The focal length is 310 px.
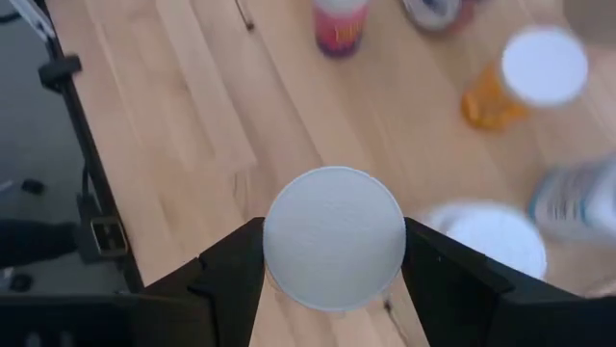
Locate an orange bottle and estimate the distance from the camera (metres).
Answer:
(520,81), 0.174 metres

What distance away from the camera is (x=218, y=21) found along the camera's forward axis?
431 millimetres

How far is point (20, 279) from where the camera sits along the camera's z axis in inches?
49.04

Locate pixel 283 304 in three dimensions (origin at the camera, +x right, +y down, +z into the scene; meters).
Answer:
(-0.025, 0.153, 0.372)

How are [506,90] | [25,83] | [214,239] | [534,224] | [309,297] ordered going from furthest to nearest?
1. [25,83]
2. [214,239]
3. [534,224]
4. [506,90]
5. [309,297]

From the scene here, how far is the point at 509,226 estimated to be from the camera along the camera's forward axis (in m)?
0.139

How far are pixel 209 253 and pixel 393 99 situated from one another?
8.16 inches

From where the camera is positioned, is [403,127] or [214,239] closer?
[403,127]

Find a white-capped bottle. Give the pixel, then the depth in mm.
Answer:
[334, 237], 99 mm

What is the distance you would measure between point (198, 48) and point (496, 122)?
1.233 ft

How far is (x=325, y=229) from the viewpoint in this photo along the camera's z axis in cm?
10.0

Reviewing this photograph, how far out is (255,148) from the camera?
40.2 cm

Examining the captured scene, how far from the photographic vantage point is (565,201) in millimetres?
189

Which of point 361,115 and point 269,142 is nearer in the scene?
point 361,115

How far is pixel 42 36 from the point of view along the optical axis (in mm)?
444

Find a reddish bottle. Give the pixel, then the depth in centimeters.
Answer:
(339, 26), 20.5 centimeters

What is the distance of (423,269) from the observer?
0.087 metres

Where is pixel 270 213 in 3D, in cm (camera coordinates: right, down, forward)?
(-1.1, 1.2, 10.1)

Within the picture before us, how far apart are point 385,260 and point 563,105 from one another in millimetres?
229

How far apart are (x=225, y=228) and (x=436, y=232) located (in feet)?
1.093
